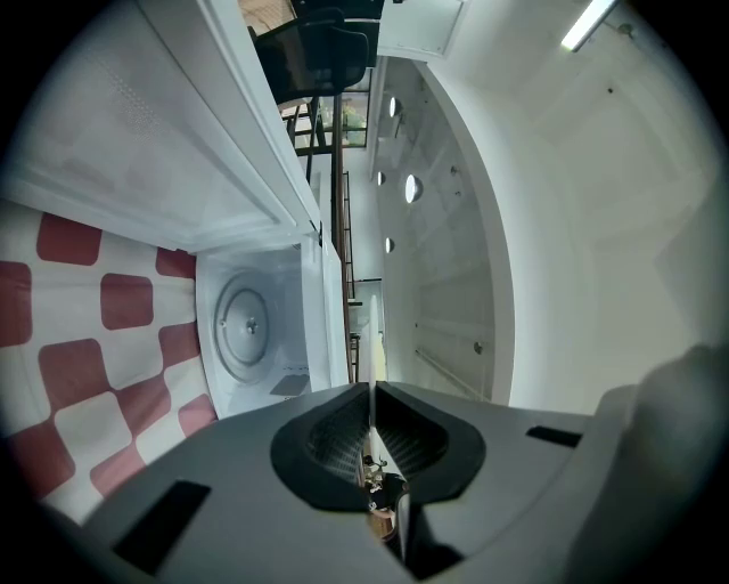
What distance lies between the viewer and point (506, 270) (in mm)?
1065

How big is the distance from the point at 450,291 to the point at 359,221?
4296mm

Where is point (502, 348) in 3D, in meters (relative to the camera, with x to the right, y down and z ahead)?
(1.065, 0.403, 1.108)

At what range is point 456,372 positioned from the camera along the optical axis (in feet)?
11.823

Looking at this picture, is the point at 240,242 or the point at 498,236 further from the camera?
the point at 498,236

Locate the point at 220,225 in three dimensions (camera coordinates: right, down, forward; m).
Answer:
(-0.187, -0.092, 0.172)

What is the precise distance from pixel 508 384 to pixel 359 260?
592.0cm

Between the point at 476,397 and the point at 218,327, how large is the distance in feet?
13.236

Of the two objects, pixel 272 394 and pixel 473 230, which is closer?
pixel 272 394

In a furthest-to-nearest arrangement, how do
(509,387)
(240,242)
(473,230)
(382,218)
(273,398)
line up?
1. (382,218)
2. (473,230)
3. (509,387)
4. (273,398)
5. (240,242)

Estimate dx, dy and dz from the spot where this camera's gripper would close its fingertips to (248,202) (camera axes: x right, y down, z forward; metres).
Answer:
(-0.128, -0.150, 0.033)

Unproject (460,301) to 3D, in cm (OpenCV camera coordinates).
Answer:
(208.9, 10.6, 353.2)

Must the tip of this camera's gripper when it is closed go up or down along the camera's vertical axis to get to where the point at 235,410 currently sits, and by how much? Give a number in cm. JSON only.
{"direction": "down", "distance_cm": 15.4}

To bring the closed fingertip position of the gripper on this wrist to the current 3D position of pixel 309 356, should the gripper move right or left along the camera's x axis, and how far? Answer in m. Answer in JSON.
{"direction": "left", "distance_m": 0.091}

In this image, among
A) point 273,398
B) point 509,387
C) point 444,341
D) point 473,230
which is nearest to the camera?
point 273,398

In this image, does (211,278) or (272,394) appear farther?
(272,394)

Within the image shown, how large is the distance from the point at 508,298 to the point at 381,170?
6.422 meters

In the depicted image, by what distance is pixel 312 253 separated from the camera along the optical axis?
23.6cm

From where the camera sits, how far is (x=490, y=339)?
2.614m

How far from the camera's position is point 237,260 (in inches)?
11.77

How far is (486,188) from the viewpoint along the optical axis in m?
1.104

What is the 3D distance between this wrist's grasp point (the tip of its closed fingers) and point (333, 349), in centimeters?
15.8

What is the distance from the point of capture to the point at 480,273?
287.4cm

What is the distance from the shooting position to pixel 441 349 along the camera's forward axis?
14.174 ft

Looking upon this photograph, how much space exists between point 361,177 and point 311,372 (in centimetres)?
756.1

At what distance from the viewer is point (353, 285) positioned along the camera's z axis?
21.386 feet

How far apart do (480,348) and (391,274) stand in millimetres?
4220
